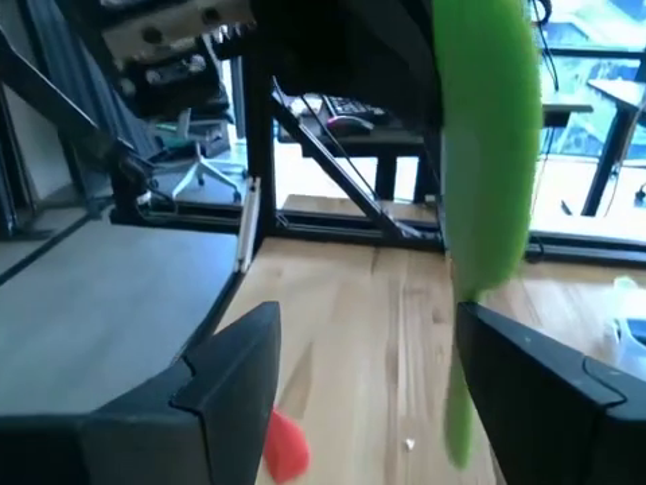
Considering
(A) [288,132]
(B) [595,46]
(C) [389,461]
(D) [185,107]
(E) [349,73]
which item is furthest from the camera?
(B) [595,46]

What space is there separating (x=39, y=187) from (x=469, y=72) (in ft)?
10.074

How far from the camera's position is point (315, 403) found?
0.453 m

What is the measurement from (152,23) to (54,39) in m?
2.732

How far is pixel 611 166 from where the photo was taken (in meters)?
2.368

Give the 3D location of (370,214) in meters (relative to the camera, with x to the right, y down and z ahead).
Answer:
(0.077, -0.044, 0.701)

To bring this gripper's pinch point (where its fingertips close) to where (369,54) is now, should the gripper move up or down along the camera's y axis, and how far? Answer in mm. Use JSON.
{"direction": "up", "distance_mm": 69}

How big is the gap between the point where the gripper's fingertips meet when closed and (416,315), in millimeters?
487

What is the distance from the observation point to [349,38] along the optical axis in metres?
0.127

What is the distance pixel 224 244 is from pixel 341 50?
631 millimetres

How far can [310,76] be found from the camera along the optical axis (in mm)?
149

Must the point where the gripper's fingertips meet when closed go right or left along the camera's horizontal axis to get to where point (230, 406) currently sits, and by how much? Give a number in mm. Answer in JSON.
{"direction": "left", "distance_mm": 28}

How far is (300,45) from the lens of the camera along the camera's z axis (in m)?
0.142

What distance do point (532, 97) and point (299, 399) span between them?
0.425 metres

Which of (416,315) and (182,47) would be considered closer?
(182,47)

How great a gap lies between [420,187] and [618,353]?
0.701 metres

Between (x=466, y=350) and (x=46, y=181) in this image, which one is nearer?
(x=466, y=350)

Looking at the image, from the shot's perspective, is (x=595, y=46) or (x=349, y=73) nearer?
(x=349, y=73)

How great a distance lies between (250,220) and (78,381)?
119.2 cm

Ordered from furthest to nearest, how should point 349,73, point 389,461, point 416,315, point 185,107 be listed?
point 416,315 → point 389,461 → point 185,107 → point 349,73

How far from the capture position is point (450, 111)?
93mm

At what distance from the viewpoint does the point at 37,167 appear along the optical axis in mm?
2584

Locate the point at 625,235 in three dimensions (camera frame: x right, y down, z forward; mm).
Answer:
(534, -13, 751)

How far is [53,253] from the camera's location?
2211mm

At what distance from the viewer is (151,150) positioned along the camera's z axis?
3016 millimetres

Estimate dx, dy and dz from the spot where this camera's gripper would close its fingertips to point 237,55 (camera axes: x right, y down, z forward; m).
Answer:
(-0.045, -0.088, 0.054)

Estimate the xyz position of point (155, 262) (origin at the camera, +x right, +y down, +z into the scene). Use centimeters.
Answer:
(-82.2, 9.6, 216.0)
